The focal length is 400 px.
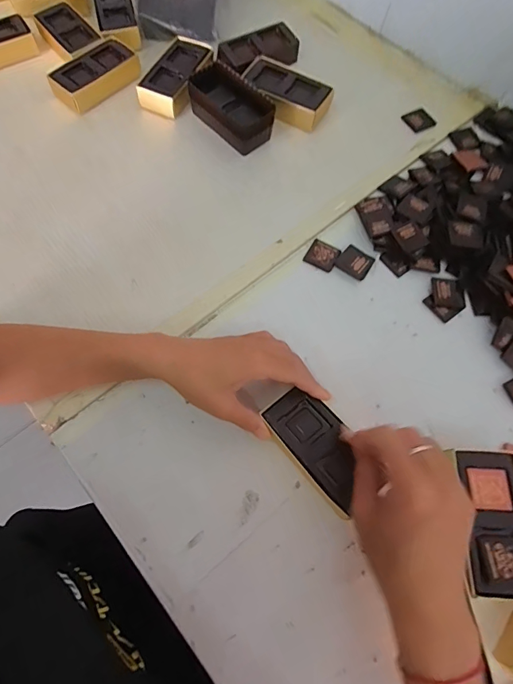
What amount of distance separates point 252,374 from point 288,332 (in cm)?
10.9

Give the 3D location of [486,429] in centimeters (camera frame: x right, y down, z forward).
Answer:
(22.2, 8.5, 40.8)

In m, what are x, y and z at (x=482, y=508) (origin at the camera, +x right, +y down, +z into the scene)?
(0.189, 0.141, 0.354)

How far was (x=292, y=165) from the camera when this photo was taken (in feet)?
1.72

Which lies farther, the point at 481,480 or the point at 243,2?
the point at 243,2

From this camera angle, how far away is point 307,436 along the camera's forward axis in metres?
0.36

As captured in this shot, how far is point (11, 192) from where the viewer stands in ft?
1.56

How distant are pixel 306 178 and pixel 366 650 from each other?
0.50 m

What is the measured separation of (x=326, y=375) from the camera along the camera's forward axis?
16.69 inches

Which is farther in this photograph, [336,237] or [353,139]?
[353,139]

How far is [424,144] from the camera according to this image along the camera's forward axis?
1.800 feet

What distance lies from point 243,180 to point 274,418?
1.045 feet

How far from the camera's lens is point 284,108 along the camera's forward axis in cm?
52.1

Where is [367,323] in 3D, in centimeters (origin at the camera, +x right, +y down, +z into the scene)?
(12.0, -2.1, 44.9)

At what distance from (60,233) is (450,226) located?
45.1 cm

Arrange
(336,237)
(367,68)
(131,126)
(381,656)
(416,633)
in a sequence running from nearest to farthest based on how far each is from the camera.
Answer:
1. (416,633)
2. (381,656)
3. (336,237)
4. (131,126)
5. (367,68)

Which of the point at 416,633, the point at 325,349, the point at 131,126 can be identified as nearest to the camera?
the point at 416,633

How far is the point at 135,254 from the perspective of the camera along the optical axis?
45.7cm

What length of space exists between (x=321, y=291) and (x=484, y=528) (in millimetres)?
265

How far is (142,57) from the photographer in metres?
0.59

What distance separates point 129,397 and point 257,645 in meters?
0.24

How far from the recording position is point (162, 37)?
57.6cm

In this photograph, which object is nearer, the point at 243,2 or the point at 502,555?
the point at 502,555
